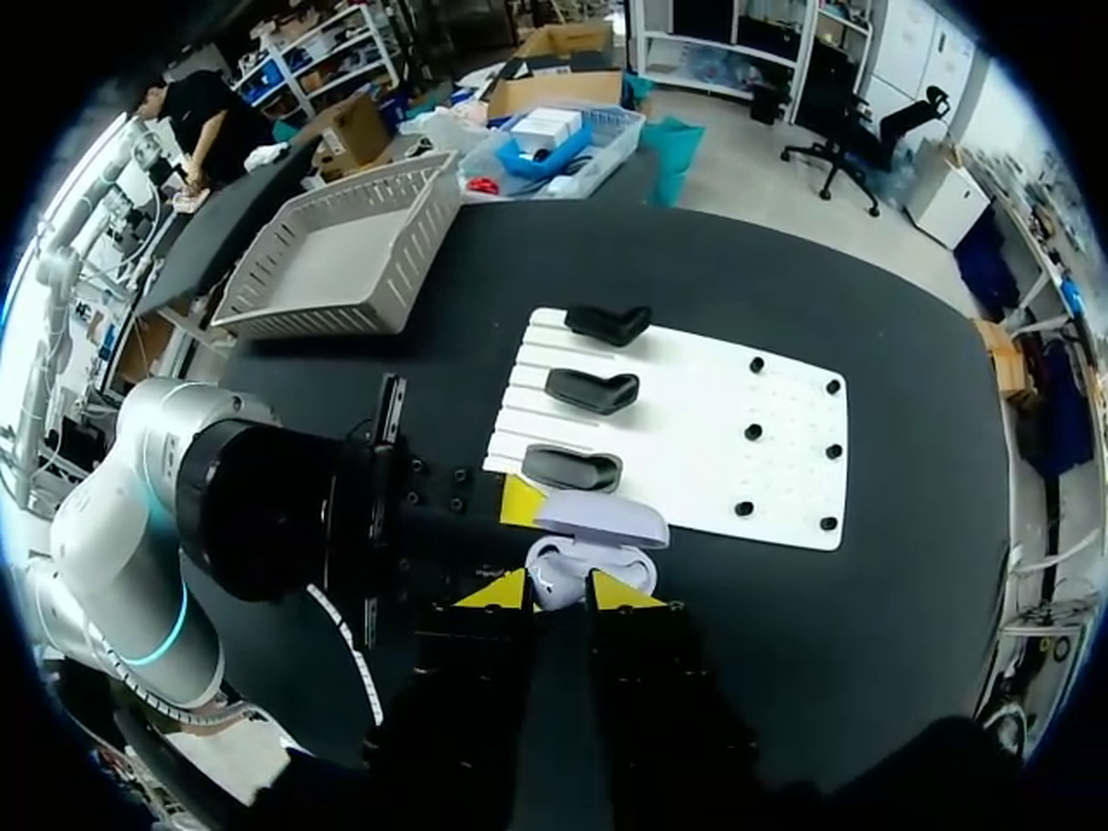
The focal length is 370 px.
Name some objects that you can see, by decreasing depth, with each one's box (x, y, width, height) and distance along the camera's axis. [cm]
1. blue object: [639, 116, 66, 90]; 91.0 cm
2. blue object: [497, 121, 95, 59]; 54.4 cm
3. clear plastic bin: [459, 102, 187, 101]; 53.0 cm
4. beige plastic basket: [213, 152, 248, 186]; 39.9 cm
5. black plastic part: [566, 306, 87, 42]; 27.1 cm
6. white plastic board: [483, 308, 367, 243]; 26.4 cm
7. black plastic part: [545, 369, 94, 47]; 25.3 cm
8. black plastic part: [521, 445, 101, 48]; 24.7 cm

